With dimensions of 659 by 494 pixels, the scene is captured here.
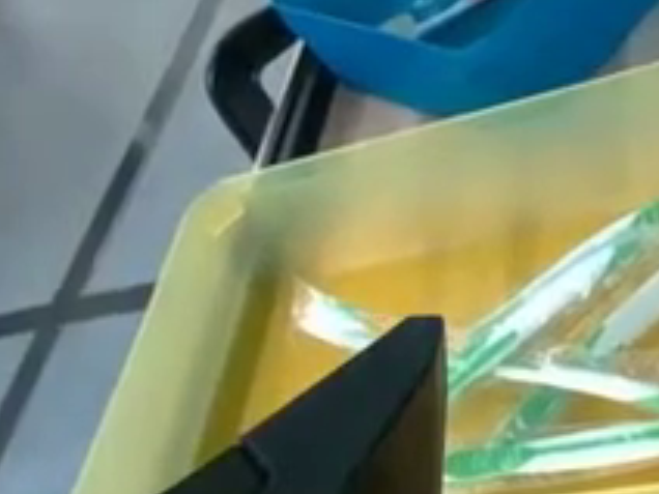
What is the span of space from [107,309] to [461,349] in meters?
1.863

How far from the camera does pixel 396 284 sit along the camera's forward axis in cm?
47.2

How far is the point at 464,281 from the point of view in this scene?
17.73 inches

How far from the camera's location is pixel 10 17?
368.2 centimetres

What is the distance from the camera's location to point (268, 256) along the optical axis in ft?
1.635

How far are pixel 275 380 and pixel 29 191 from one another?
2.380 metres

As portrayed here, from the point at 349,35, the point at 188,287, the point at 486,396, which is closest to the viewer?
the point at 486,396

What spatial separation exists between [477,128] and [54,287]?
203.4 centimetres

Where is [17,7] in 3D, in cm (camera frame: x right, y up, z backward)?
(-105.9, 83.6, -372.3)

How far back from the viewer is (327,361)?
458 mm

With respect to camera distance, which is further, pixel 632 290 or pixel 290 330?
pixel 290 330

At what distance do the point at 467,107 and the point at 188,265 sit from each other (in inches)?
6.04

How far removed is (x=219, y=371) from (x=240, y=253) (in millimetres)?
58

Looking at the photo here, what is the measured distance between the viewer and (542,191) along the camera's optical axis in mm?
439

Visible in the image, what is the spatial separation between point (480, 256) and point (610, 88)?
0.342 feet

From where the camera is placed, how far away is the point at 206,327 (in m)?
0.468

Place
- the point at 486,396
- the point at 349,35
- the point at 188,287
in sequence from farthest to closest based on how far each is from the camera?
the point at 349,35
the point at 188,287
the point at 486,396

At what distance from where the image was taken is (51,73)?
125.63 inches

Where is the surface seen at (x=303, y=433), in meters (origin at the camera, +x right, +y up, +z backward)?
(-0.002, -0.014, -0.081)

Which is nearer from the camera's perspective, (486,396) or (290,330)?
(486,396)

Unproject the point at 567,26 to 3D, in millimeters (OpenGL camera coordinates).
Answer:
(117, 108, -479)

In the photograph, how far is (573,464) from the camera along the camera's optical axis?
34.5cm
